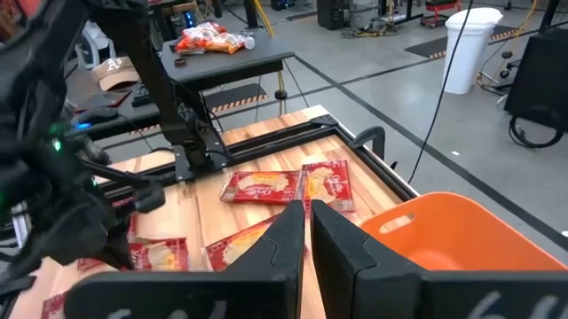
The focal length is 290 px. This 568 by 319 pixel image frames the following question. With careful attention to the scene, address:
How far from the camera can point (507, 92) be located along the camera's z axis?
98.33 inches

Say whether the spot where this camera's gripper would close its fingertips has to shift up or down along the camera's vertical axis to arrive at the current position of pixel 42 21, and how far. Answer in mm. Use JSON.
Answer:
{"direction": "up", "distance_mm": 178}

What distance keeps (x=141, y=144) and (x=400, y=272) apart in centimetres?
250.9

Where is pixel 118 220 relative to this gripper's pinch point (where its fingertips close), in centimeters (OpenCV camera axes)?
(-21.4, 5.6, 24.9)

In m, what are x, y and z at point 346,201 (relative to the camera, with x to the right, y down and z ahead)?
(0.129, 0.080, 0.569)

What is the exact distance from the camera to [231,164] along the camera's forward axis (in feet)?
2.401

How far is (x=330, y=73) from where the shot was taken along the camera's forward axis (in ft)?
11.249

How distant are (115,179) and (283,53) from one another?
639 mm

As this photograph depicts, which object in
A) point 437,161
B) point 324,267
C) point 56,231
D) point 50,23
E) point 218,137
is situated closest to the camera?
point 324,267

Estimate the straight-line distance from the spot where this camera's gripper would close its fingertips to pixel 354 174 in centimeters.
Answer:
56.1

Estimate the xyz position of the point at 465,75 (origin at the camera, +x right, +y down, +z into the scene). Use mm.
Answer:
(1616, -748, 2497)

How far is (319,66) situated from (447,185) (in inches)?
94.29

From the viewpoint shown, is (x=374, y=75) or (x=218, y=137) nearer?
(x=218, y=137)

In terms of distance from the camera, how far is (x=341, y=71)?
11.194 feet

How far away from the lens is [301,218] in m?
0.086

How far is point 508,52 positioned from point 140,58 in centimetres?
329.9

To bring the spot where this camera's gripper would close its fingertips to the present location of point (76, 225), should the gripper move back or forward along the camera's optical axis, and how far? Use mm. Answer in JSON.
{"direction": "forward", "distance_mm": 186}

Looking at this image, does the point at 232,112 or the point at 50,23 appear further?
the point at 232,112

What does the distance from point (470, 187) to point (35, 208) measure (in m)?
1.975

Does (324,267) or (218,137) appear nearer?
(324,267)

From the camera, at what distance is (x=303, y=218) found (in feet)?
0.285

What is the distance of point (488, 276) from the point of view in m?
0.035

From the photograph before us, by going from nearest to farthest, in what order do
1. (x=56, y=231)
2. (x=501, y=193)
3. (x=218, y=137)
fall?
(x=56, y=231) → (x=218, y=137) → (x=501, y=193)

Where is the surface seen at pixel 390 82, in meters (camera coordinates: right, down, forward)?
(1.135, -0.816, 2.985)

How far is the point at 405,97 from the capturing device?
2.694 meters

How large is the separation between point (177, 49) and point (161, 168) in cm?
57.7

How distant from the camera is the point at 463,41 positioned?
2326 mm
